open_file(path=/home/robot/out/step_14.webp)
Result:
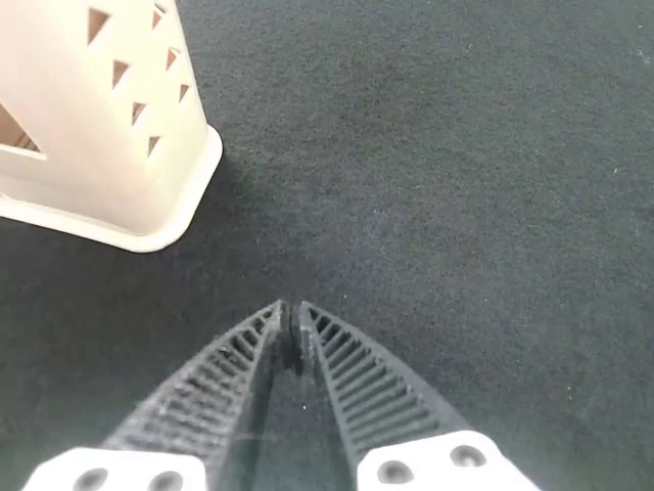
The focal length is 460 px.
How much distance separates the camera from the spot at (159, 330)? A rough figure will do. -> 17 cm
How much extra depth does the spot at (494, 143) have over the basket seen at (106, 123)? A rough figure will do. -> 8 cm
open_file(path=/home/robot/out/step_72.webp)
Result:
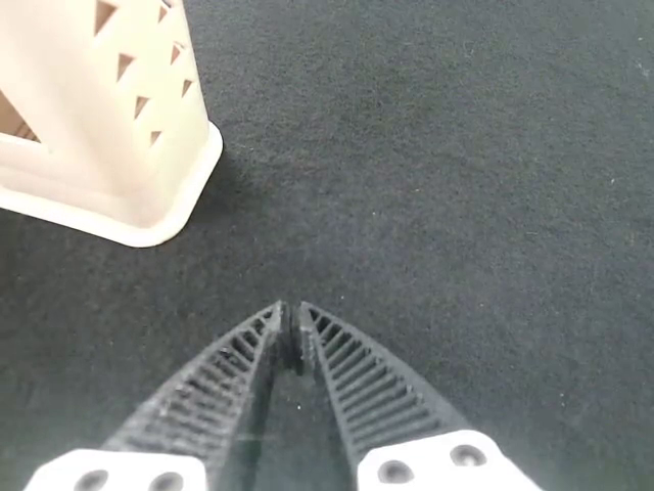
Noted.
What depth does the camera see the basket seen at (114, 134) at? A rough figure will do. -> 14 cm
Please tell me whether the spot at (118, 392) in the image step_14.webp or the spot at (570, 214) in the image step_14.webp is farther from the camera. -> The spot at (570, 214) in the image step_14.webp
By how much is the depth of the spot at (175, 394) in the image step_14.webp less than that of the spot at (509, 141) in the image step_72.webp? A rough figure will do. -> 12 cm
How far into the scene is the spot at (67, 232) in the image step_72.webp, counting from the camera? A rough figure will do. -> 18 cm
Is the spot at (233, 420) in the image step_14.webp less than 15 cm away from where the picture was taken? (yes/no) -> Yes
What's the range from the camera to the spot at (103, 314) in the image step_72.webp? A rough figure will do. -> 17 cm
